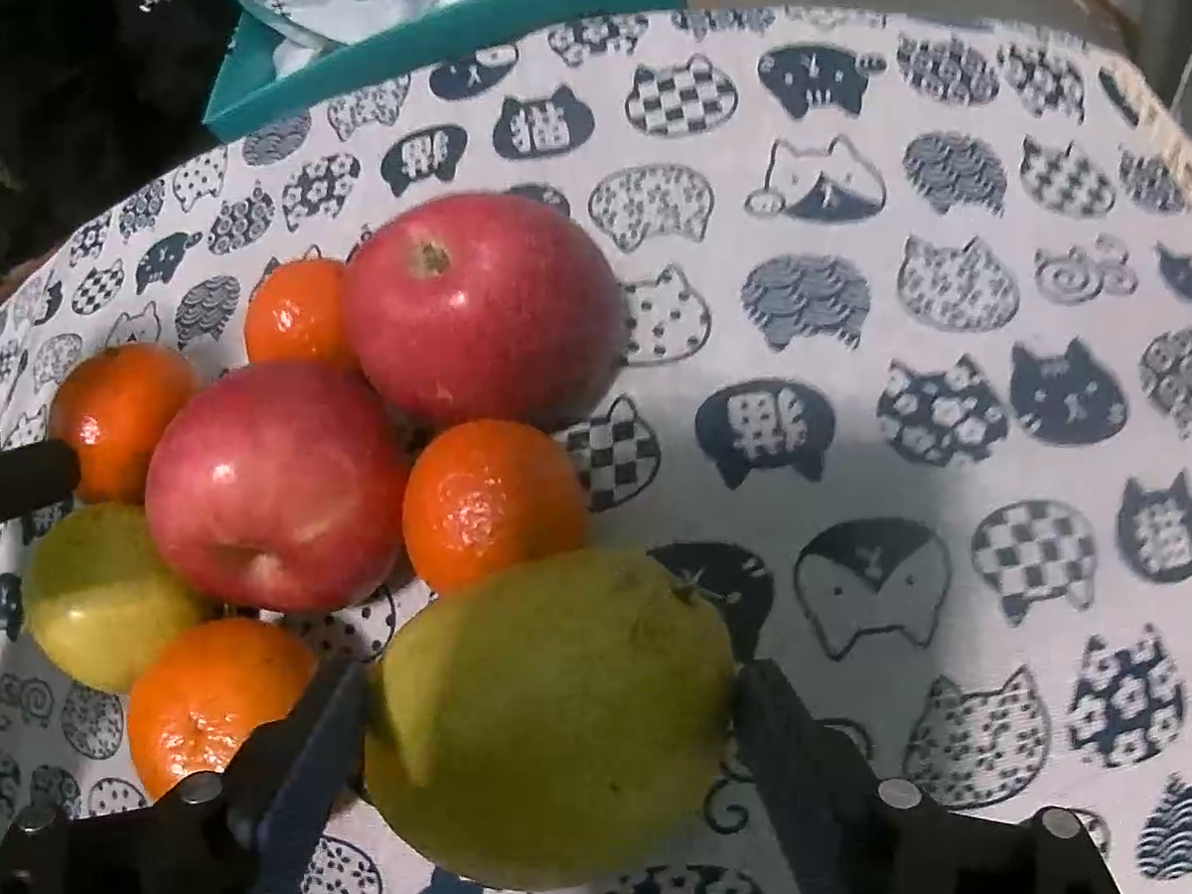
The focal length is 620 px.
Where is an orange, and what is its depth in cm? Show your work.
Position in the image: (494, 495)
Opposite edges: (403, 524), (573, 468)
Size in pixels = √((573 - 403)² + (524 - 468)²) = 179 px
Real size ≈ 4.2 cm
Distance = focal length × real size / size in pixels = 620 × 4.2 / 179 = 14.5 cm
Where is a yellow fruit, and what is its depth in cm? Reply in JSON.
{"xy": [102, 603], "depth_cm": 14.6}
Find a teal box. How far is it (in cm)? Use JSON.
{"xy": [416, 47], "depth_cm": 30.8}
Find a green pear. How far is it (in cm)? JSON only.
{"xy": [549, 723], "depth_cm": 9.9}
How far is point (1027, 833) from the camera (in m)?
0.06
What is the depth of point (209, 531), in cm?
13.2
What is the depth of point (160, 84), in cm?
41.8
